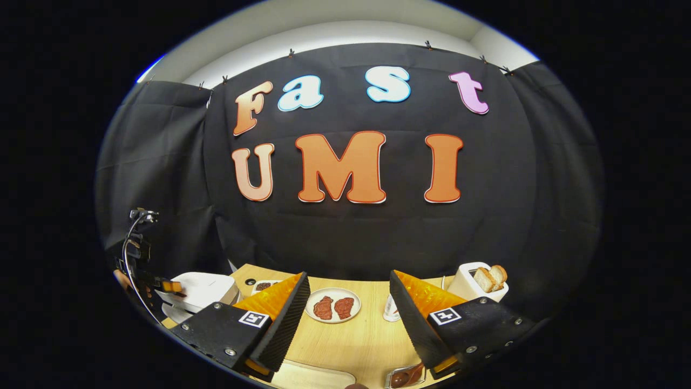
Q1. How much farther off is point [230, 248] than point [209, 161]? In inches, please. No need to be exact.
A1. 5 inches

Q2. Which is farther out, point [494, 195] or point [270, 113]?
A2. point [270, 113]

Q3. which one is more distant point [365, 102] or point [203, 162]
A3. point [203, 162]

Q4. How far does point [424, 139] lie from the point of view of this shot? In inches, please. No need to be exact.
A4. 23 inches

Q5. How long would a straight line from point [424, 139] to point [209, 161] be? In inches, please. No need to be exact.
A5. 46 inches

